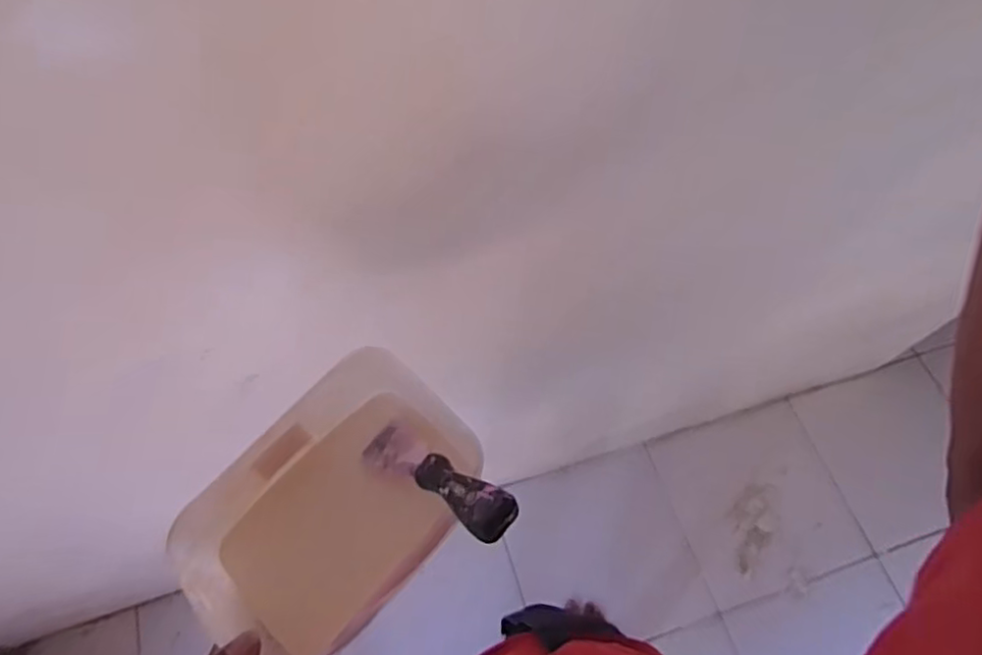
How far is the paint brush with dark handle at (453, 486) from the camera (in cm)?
42.6
